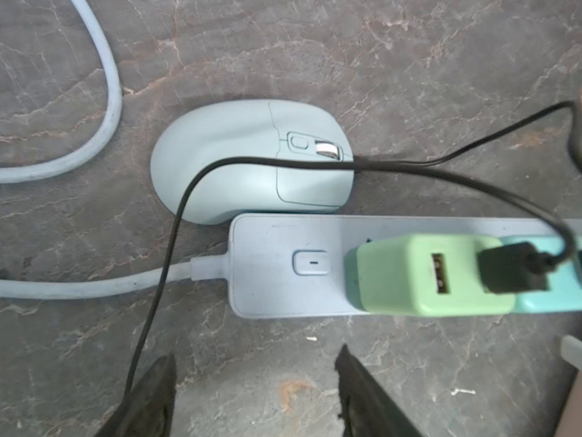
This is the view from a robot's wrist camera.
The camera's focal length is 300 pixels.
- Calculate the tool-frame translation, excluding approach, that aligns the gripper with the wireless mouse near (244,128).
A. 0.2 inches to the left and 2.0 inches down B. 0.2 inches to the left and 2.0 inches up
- B
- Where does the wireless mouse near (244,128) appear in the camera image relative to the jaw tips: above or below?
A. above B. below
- A
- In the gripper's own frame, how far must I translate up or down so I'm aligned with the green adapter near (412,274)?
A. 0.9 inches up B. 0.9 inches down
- A
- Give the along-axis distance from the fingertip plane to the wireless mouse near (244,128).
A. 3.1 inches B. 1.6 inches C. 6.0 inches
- A
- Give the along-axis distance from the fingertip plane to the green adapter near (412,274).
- 0.6 inches
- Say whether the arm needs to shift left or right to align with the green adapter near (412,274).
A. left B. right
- B
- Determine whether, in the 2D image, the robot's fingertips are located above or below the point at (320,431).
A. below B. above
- B
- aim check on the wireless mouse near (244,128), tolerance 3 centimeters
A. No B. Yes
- A
